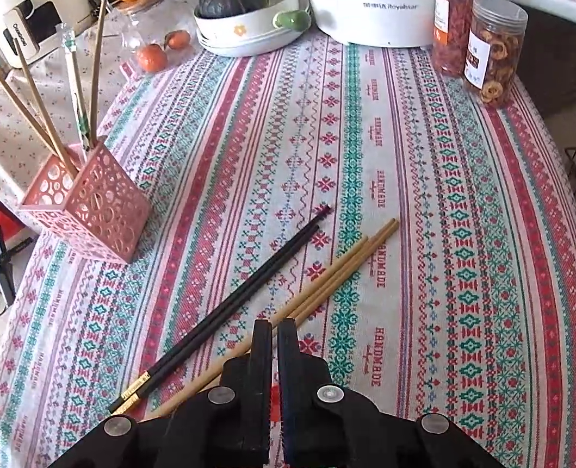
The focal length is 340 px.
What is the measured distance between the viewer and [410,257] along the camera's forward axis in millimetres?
243

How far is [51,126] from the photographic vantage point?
9.39 inches

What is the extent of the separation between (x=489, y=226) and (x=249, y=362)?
236mm

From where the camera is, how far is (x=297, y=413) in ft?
0.240

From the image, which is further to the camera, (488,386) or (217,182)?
(217,182)

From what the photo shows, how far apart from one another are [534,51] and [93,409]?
2.935ft

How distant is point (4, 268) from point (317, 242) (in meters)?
0.885

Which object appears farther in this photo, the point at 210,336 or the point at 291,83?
the point at 291,83

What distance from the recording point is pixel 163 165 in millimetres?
345

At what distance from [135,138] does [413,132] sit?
325 millimetres

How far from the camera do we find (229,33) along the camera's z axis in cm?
38.1

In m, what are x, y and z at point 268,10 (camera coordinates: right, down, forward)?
(-0.022, -0.286, 0.359)

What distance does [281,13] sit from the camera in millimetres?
366

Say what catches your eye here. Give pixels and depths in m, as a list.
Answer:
- pink holder (87,203): 0.232 m

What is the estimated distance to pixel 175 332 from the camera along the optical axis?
0.247 metres

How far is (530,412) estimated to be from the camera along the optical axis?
15.8cm

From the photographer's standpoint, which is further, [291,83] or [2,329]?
[2,329]

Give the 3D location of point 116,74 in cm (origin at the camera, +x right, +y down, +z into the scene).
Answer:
(-35.8, -34.1, 58.5)
